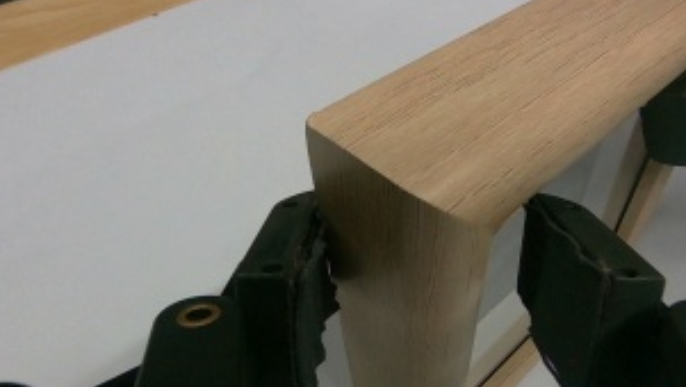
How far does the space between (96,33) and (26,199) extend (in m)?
0.147

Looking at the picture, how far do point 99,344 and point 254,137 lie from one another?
0.111 meters

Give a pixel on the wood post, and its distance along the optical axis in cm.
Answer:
[411, 285], 7.9 cm

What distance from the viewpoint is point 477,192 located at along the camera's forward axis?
68 millimetres

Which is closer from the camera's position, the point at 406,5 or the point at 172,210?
the point at 172,210

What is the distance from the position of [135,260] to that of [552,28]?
0.561ft

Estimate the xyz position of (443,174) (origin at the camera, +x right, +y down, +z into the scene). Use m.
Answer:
(0.014, -0.003, 0.069)

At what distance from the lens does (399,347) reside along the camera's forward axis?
9.4cm

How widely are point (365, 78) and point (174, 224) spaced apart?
127 millimetres

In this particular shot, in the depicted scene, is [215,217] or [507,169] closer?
[507,169]

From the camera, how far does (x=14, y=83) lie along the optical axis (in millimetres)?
260

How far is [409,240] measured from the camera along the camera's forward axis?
74mm

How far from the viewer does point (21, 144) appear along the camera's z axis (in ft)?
0.772

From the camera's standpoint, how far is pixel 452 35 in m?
0.300

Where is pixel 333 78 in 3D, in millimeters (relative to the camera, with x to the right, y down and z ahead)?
(-4, -62, 270)

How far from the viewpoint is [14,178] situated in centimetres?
22.3

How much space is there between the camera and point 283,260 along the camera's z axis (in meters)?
0.077

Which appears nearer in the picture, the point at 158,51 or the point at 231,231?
the point at 231,231
